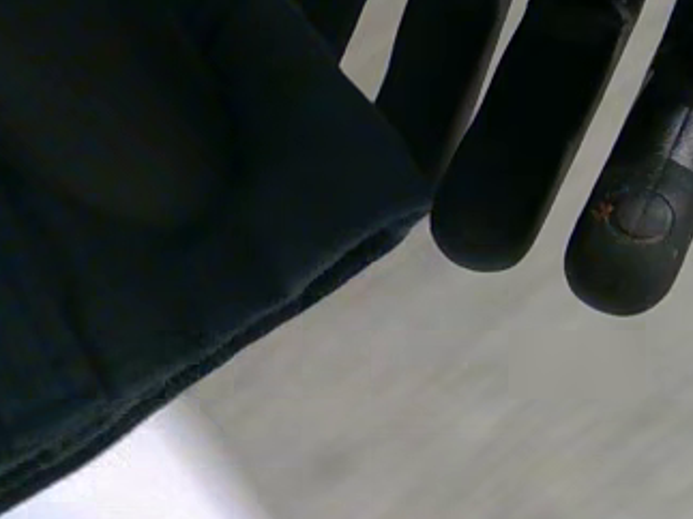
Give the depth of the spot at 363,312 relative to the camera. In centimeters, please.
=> 57 cm.
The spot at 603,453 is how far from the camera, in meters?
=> 0.52 m.
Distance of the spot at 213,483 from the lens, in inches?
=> 23 in.
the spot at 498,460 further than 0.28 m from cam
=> Yes.
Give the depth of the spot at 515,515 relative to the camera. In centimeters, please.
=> 54 cm.
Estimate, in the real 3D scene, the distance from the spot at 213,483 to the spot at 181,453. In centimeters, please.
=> 3 cm.
